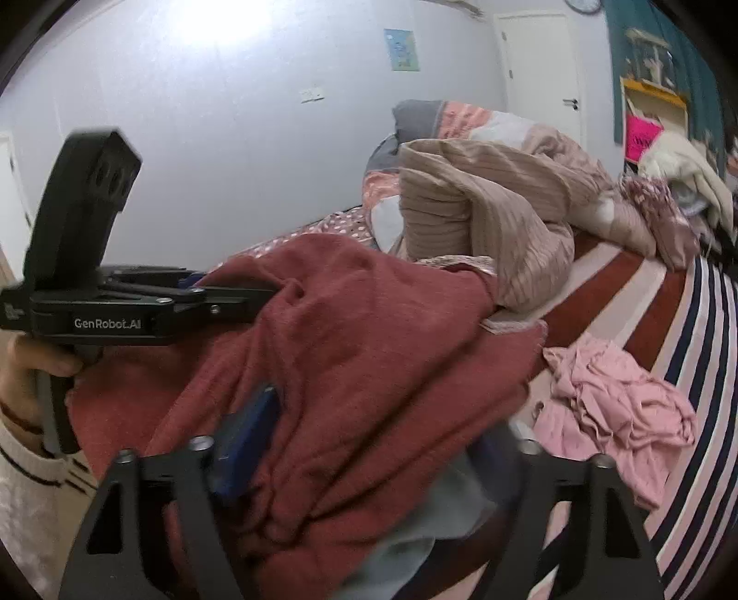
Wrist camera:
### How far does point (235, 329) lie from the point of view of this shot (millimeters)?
121 millimeters

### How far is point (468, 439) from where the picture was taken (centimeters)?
8.4 centimeters

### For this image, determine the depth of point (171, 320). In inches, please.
4.0 inches

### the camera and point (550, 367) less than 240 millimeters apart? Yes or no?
no

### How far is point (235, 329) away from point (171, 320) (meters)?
0.031 meters

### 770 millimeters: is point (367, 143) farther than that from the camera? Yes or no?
yes

